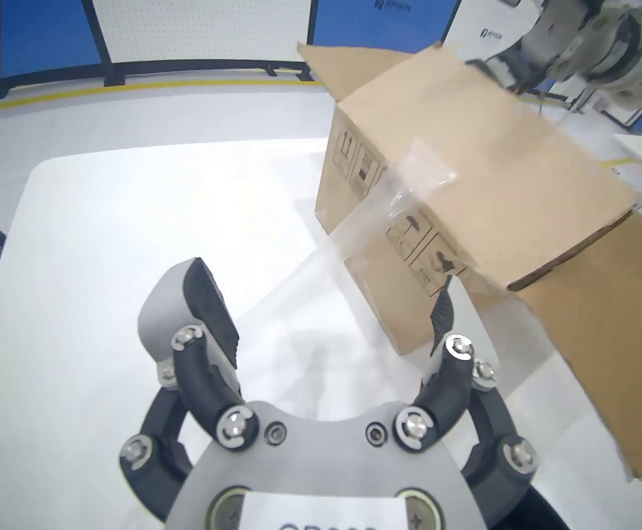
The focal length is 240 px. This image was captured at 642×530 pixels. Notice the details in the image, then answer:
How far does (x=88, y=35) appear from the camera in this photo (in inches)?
51.96

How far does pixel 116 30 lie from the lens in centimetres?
137.4

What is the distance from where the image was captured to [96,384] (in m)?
0.209

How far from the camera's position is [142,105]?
57.38 inches

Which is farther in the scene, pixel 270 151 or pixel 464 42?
pixel 464 42

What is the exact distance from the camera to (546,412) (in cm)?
26.5

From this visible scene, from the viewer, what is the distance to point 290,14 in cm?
171.7

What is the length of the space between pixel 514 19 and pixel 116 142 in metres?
4.108

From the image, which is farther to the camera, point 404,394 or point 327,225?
point 327,225

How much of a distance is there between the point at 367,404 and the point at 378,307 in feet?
0.337

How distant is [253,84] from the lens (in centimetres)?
188.7

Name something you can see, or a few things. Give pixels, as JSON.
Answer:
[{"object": "box", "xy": [482, 165]}]

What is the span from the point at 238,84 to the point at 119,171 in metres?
2.004

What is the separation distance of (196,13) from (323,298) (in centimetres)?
230.4

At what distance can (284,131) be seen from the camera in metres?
1.617

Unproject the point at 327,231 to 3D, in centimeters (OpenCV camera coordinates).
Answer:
(0.1, -5.0, 35.2)

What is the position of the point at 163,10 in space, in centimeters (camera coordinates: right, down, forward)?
(-108.2, -167.2, 140.5)

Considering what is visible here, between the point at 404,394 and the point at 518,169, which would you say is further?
the point at 404,394
